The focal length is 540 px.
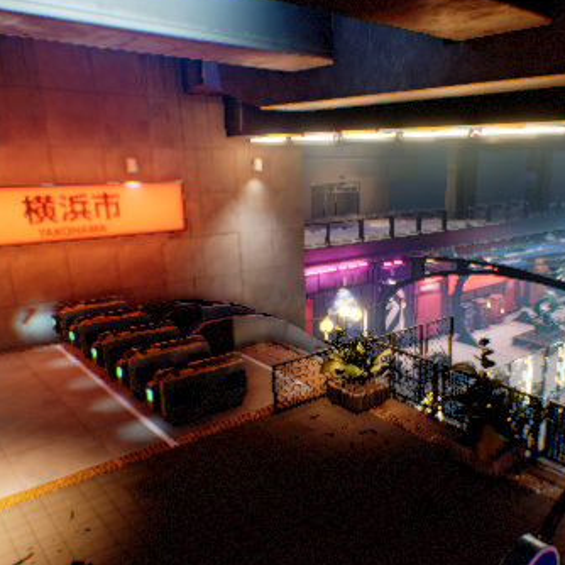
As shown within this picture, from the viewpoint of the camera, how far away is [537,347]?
3267cm

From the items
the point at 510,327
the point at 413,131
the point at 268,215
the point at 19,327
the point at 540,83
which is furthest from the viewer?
the point at 510,327

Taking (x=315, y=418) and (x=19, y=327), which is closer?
(x=315, y=418)

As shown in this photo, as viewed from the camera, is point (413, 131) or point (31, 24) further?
point (413, 131)

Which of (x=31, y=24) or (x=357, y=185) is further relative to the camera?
(x=357, y=185)

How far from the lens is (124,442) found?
1136 centimetres

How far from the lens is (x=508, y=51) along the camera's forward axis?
30.1 feet

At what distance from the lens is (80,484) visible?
9951mm

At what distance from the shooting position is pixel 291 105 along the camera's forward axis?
14.5 metres

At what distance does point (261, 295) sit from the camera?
22090 millimetres

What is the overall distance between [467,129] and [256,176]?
10143 millimetres

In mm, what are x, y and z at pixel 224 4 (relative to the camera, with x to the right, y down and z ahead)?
(-1009, -5354, 11288)

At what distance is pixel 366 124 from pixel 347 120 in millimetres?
741

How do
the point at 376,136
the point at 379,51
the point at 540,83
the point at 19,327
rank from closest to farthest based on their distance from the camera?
the point at 540,83 < the point at 379,51 < the point at 376,136 < the point at 19,327

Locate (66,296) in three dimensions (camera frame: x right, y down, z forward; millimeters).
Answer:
(-6499, 529, 18056)

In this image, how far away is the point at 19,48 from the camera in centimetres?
1648

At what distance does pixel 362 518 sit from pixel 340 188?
52302 millimetres

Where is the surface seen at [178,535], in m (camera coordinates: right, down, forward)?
(-1.54, 3.89, 8.33)

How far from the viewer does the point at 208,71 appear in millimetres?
17598

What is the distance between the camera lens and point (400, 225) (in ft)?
151

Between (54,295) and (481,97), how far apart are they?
13.6 metres

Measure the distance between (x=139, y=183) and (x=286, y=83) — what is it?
6.48 metres

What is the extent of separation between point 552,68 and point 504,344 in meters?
28.4
